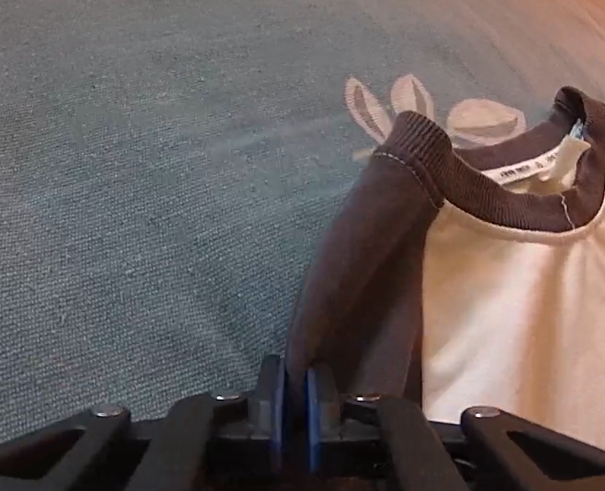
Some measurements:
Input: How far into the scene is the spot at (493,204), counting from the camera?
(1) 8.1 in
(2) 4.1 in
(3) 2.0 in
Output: 1
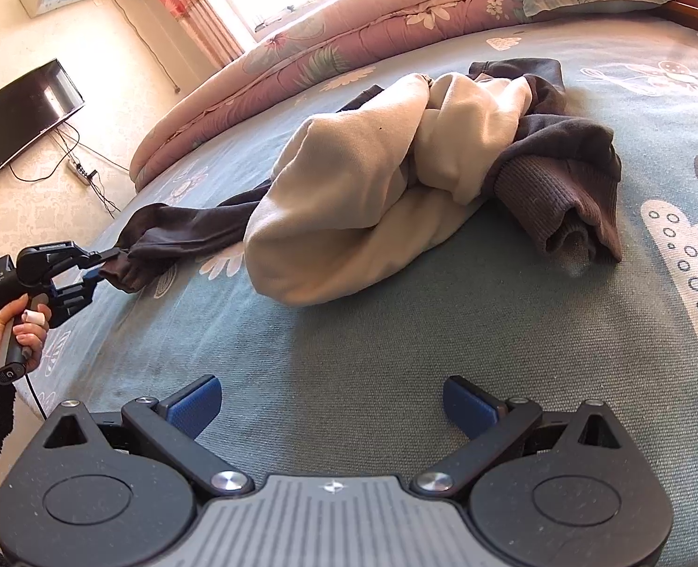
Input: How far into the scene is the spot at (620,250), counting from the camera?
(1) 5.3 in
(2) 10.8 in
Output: 1
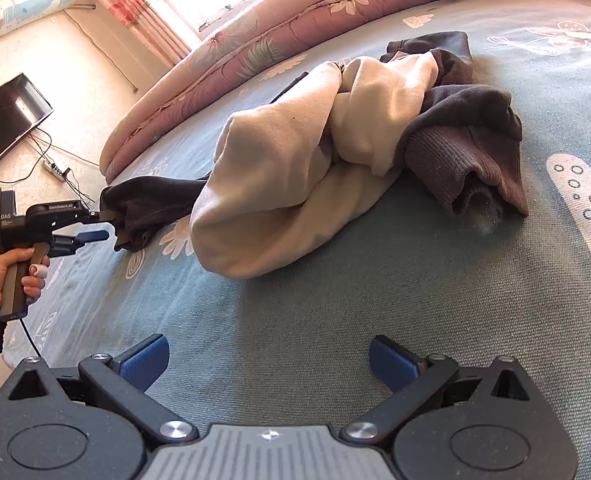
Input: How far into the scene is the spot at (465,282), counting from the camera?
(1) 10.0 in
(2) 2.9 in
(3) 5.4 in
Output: 3
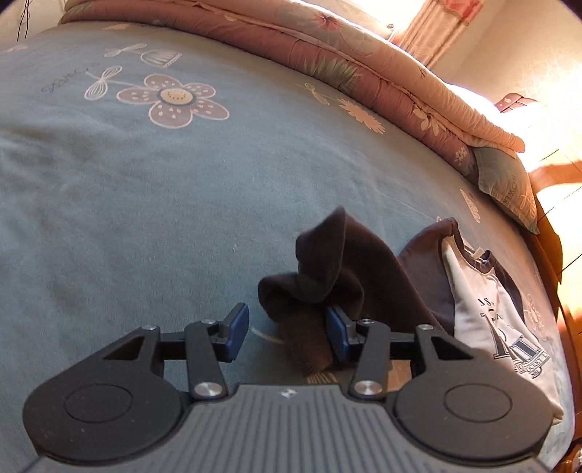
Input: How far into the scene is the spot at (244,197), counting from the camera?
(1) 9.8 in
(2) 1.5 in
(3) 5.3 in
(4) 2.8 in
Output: 1
